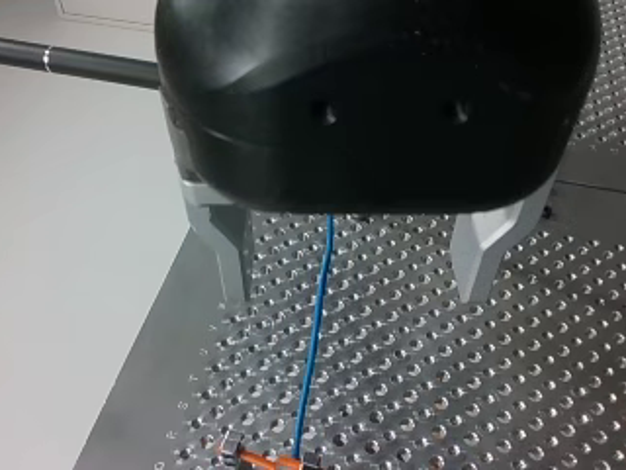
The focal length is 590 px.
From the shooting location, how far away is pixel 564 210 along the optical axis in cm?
51.0

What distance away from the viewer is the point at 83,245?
1470 mm

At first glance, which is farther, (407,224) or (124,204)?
(124,204)

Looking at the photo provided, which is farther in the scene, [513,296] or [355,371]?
[513,296]

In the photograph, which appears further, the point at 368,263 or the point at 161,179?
the point at 161,179

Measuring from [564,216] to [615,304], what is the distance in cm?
9.1

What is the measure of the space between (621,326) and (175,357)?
1.047 feet

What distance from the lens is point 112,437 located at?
0.366 meters

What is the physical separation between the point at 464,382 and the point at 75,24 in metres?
1.916

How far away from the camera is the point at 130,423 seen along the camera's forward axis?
372 millimetres

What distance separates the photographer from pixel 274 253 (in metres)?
0.472

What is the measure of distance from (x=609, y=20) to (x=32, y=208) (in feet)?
4.477

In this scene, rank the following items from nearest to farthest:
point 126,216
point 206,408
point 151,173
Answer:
point 206,408, point 126,216, point 151,173

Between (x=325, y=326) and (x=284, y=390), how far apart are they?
0.059 meters

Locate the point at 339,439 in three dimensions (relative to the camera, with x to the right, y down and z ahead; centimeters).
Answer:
(1.7, 12.9, 37.2)

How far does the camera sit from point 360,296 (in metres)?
0.443

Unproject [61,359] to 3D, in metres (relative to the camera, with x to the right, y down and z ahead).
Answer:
(-0.544, 0.269, 1.281)

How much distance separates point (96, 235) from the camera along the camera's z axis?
149.2 centimetres

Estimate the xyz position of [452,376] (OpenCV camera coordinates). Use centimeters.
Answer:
(9.4, 9.6, 40.1)

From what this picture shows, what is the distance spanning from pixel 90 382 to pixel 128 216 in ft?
1.497

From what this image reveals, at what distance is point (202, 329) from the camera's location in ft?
1.375

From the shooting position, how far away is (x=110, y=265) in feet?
4.736

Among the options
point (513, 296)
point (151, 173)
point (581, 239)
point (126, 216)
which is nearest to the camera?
point (513, 296)
